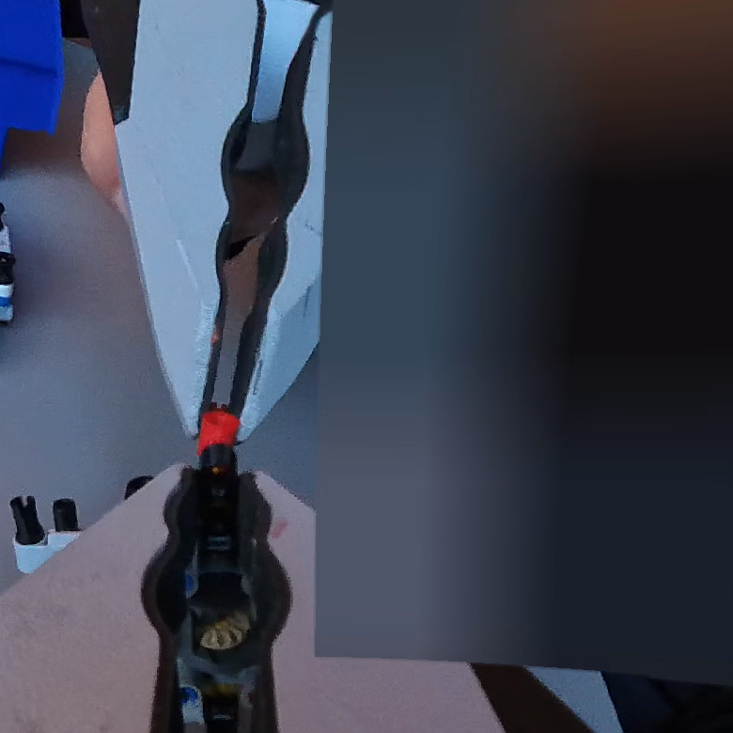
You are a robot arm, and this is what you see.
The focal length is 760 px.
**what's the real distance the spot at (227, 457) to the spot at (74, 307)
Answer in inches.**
around 6.8 inches

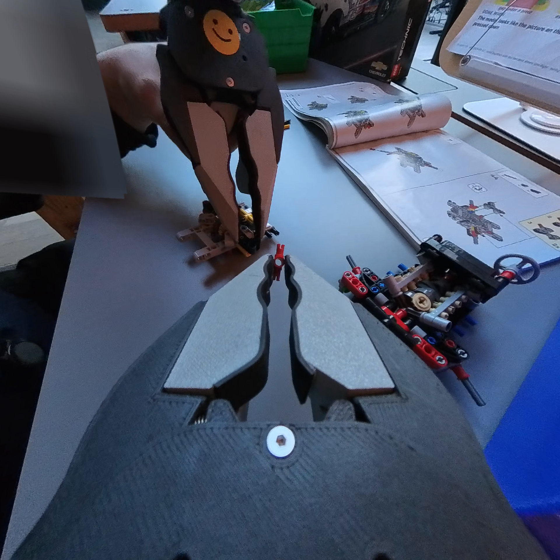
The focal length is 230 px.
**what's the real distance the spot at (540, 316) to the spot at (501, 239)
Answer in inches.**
around 3.2 inches

